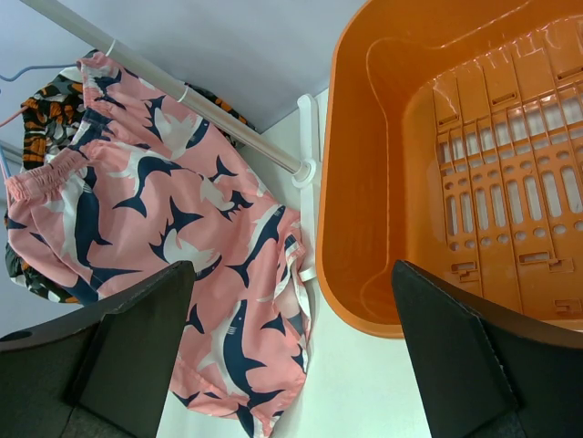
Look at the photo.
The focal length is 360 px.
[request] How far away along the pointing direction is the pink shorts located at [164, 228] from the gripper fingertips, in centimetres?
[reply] around 21.8 cm
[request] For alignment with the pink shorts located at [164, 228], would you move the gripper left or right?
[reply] left
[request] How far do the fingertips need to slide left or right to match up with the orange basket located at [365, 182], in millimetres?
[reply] 79 mm to the right
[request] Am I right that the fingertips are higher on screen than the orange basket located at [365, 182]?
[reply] no
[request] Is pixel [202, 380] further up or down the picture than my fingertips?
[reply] down
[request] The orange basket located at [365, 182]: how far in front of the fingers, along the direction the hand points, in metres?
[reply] around 0.202 m
